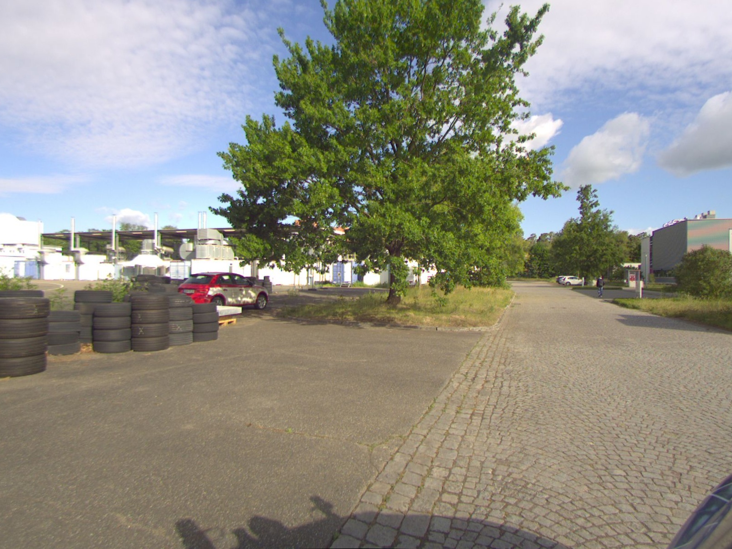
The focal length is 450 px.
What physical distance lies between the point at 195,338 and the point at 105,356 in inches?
85.3

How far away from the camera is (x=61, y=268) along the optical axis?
68.6 meters

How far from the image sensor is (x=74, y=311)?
26.6ft

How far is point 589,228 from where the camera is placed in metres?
61.0

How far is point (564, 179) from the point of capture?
1316 cm

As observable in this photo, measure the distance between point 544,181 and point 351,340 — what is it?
7.78 meters

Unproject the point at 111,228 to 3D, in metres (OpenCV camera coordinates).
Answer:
(-36.22, -6.21, 64.03)

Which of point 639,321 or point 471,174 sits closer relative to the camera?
point 471,174

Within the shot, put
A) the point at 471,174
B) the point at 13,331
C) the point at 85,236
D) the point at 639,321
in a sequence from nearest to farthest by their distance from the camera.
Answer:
the point at 13,331, the point at 471,174, the point at 639,321, the point at 85,236

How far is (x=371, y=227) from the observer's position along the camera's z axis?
453 inches

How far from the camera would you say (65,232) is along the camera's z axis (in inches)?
2678

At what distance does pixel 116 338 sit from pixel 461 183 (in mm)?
8315

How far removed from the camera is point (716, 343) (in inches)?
400

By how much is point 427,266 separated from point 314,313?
4.78 m

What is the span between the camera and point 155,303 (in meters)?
8.60

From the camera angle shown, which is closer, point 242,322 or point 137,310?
point 137,310

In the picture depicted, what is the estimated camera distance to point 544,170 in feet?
44.7

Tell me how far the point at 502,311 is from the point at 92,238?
261 feet

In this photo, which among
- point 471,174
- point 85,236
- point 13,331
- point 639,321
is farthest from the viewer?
point 85,236

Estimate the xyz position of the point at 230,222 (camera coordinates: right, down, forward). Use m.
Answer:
(-4.20, -1.55, 14.02)

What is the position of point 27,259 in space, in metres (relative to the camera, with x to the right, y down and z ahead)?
(-56.85, -2.45, 75.30)

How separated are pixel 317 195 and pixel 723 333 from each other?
1094 centimetres

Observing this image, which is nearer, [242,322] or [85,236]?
[242,322]
